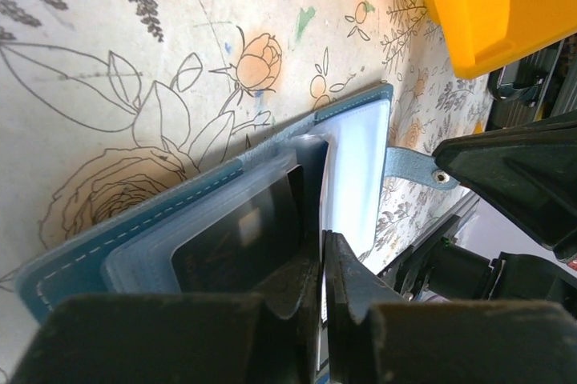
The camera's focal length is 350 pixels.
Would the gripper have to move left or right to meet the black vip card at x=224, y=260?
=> left
